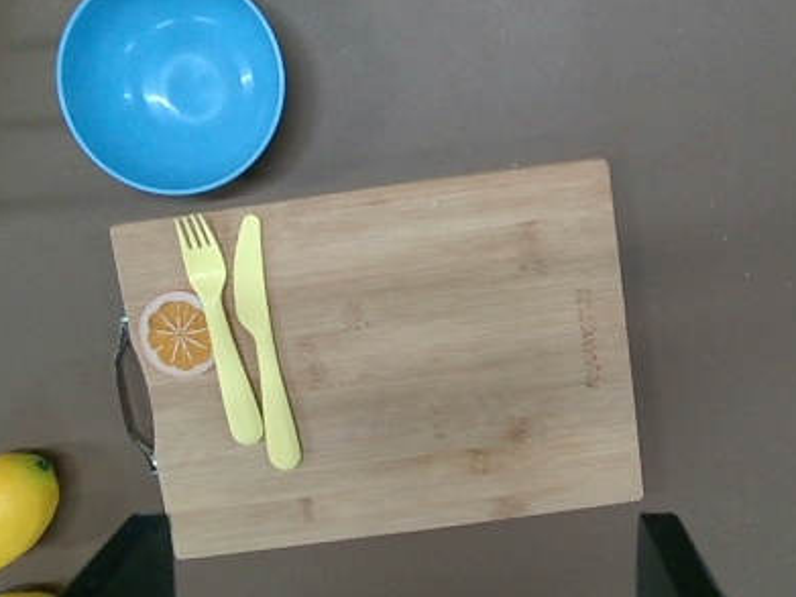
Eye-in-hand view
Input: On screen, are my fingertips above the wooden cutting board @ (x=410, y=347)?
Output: nope
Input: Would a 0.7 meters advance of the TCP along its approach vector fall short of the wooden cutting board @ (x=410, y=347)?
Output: nope
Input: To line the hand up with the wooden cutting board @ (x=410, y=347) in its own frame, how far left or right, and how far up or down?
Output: 0.021 meters to the left and 0.046 meters down
